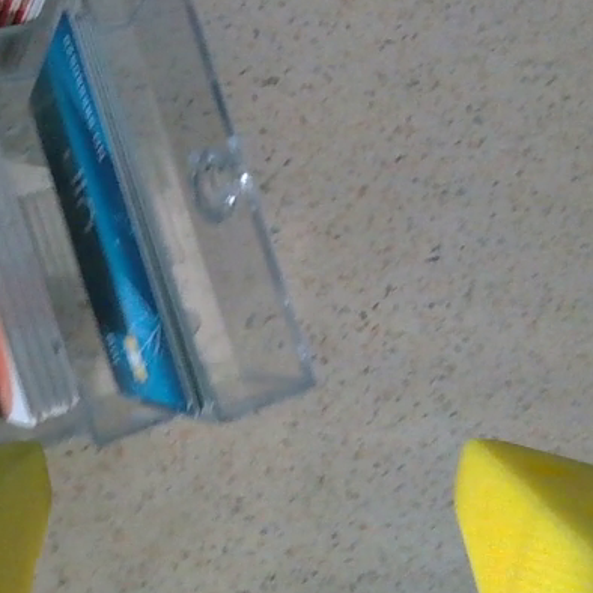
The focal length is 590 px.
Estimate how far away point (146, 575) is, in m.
0.206
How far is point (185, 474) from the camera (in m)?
0.214
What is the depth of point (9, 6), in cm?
13.8
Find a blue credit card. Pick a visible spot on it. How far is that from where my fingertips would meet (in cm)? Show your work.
Where the fingertips would meet: at (251, 470), depth ≈ 9.3 cm
Blue credit card: at (62, 98), depth ≈ 13.8 cm
Ahead = object depth - fingertip depth = 13.8 - 9.3 = 4.5 cm
Right of the fingertips ≈ -4.4 cm
Down from the fingertips ≈ -7.0 cm
Distance = √(ahead² + right² + down²) = √(4.5² + (-4.4)² + (-7.0)²) = 9.4 cm
